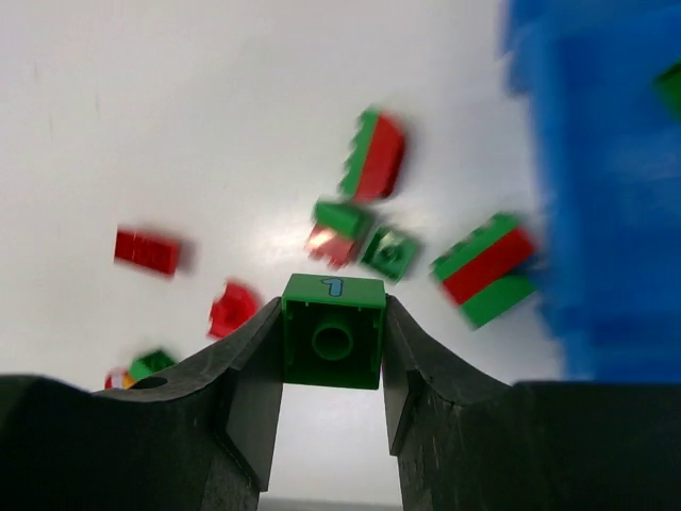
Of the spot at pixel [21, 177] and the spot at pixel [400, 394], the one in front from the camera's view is the spot at pixel [400, 394].
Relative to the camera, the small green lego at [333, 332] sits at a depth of 13.9 centimeters.
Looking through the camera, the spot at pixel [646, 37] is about 25.4 centimeters away.
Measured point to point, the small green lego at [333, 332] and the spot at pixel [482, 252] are 15.9 centimeters apart.
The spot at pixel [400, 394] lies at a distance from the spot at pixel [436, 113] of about 25.4 centimeters.
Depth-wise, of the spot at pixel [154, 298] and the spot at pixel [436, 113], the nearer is the spot at pixel [436, 113].
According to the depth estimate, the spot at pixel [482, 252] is 26.7 centimeters from the camera.
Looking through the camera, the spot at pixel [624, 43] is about 25.7 centimeters away.
